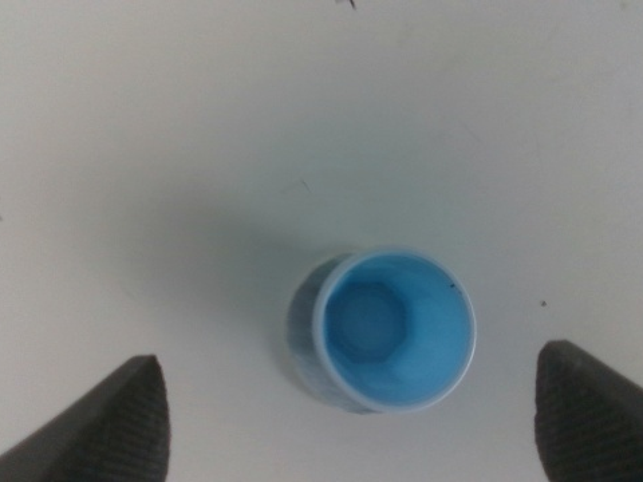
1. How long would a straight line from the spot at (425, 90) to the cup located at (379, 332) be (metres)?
0.148
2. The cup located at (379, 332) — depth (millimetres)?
333
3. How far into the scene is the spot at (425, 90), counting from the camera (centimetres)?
36.4
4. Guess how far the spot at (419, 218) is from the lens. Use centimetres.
35.3
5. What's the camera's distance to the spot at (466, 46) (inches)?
14.6
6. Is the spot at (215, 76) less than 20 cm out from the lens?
no
